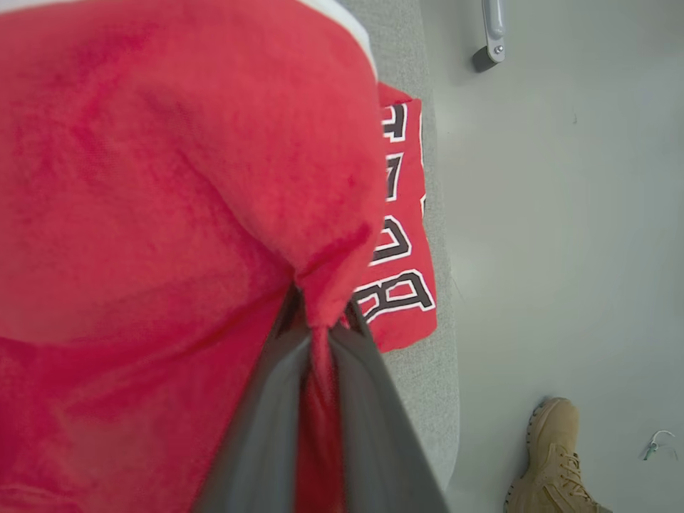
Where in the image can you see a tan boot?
(550, 456)

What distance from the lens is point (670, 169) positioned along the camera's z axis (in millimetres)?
1014

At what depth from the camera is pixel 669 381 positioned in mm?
1011

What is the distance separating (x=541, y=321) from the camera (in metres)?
0.82

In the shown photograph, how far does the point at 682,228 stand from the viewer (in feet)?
3.29

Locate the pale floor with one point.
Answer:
[596, 212]

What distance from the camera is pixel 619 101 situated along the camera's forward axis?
958 mm

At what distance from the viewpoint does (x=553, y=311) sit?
83.8 centimetres

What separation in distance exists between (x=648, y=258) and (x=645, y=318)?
0.525 feet

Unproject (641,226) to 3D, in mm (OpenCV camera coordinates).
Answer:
(786, -80, 984)

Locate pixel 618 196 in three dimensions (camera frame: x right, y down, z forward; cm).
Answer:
(70.7, -15.5, 95.8)

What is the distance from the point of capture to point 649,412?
3.305ft

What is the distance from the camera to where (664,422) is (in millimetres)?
1016
